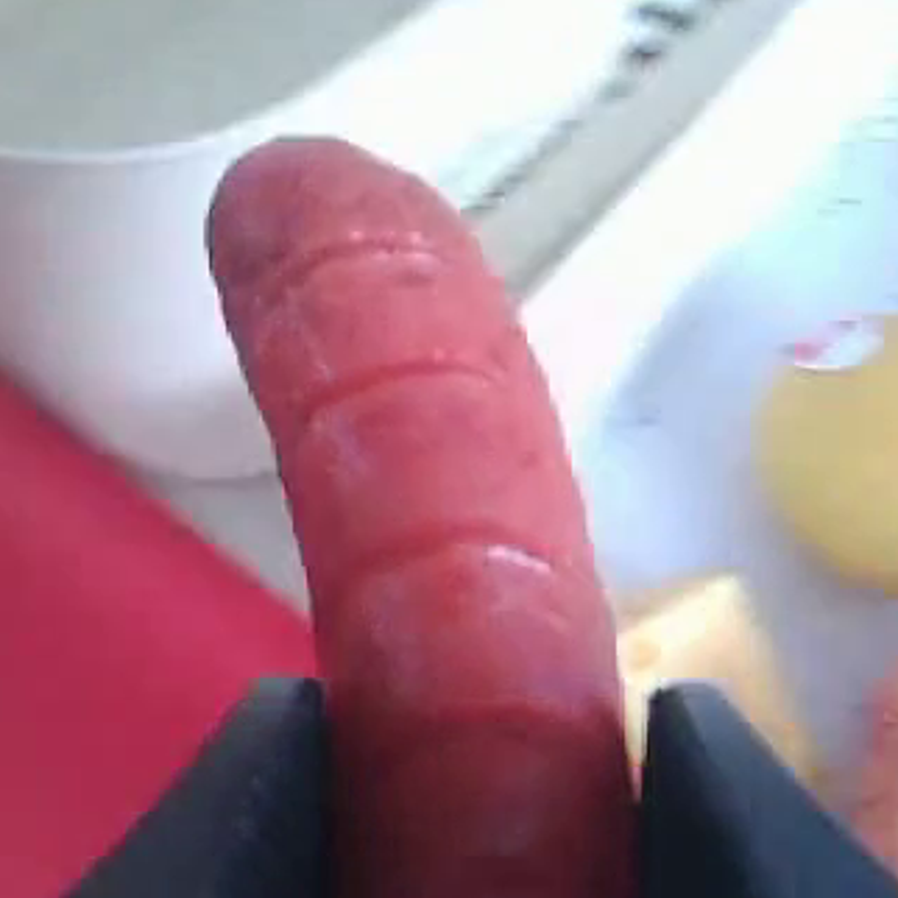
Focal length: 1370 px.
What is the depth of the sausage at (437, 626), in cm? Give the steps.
Real span ≈ 2.3 cm
Edge pixels: (317, 648), (603, 598)
Span in the image = sqrt((603 - 317)^2 + (648 - 598)^2) = 290 px
Distance = focal length * real span / span in the image = 1370 * 2.3 / 290 = 10.9 cm
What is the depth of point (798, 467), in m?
0.272
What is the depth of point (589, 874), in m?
0.085
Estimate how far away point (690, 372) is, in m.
0.338
